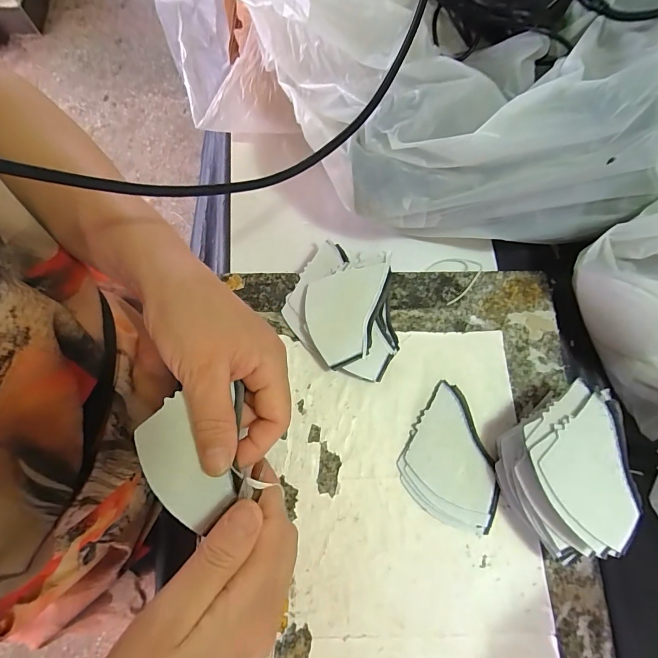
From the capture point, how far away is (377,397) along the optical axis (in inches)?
12.15

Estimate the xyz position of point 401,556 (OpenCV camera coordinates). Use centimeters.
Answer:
(5.3, 16.8, 27.9)

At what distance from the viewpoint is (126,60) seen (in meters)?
1.330

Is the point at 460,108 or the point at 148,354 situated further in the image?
the point at 148,354

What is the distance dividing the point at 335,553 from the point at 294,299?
19.8 centimetres

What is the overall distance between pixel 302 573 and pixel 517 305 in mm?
277

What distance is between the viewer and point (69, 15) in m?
1.380

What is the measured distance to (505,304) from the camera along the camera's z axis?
0.331 metres

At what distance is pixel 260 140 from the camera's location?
1.255 feet

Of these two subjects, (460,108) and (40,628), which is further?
(40,628)

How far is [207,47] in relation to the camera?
39.7 centimetres

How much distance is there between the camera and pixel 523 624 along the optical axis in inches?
10.64

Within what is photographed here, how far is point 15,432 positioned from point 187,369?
124 mm

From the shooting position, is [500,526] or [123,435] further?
[123,435]

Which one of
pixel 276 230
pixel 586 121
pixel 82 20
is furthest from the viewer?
pixel 82 20

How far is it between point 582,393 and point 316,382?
0.642ft

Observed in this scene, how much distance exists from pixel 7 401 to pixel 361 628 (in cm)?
27.4

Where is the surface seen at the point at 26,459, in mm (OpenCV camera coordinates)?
(-189, 82, 237)

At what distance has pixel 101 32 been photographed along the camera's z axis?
4.402ft

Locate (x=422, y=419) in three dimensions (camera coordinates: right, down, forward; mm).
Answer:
(74, 72, 299)

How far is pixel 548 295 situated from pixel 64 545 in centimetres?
45.8

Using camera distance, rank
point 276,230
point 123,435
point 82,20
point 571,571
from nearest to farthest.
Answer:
point 571,571, point 123,435, point 276,230, point 82,20

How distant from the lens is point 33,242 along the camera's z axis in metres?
0.242
